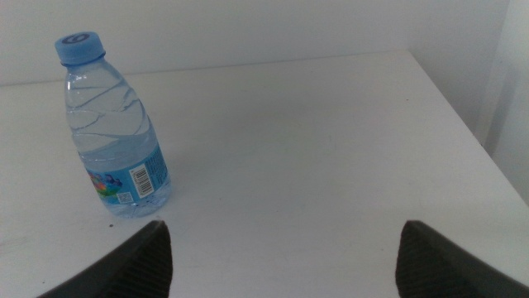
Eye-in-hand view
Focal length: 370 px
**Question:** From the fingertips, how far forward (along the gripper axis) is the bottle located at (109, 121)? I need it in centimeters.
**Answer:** 18.6 centimeters.

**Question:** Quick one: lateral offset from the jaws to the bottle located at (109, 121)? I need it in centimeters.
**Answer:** Left 13.0 centimeters.

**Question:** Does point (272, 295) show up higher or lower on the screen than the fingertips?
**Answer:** Lower.

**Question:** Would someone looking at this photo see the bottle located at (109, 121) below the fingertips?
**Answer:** No.

